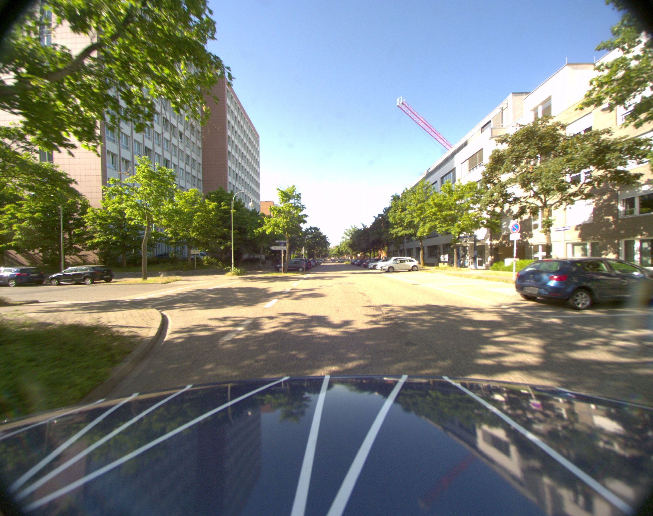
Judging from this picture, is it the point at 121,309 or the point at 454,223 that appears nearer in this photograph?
the point at 121,309

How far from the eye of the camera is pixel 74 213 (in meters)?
22.1

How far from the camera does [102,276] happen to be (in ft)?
58.2

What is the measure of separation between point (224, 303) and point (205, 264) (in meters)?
21.3

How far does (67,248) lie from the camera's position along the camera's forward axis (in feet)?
74.9

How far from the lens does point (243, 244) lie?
30.0 metres

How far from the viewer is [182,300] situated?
1007cm

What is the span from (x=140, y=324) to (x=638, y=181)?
20.5 meters

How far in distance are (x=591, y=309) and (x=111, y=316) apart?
14.0 m

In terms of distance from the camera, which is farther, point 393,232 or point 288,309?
point 393,232

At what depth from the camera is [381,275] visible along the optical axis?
75.1ft

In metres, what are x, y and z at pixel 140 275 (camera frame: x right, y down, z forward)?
(-18.12, 1.45, 22.16)

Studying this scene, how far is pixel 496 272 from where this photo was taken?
781 inches

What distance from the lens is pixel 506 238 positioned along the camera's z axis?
23069 mm

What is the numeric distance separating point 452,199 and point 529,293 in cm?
1561

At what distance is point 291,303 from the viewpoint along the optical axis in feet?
28.5

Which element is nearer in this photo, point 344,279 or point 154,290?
point 154,290

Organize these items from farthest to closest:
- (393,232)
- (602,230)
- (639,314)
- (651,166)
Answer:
1. (393,232)
2. (602,230)
3. (651,166)
4. (639,314)

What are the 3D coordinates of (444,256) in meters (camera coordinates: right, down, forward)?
(15.33, -0.57, 30.17)

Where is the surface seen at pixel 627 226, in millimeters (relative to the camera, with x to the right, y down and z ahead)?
(17838, -2003, 13646)

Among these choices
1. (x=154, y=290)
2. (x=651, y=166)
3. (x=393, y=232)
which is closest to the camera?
(x=651, y=166)

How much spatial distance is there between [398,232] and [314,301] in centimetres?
2394

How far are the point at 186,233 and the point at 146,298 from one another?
1781 cm
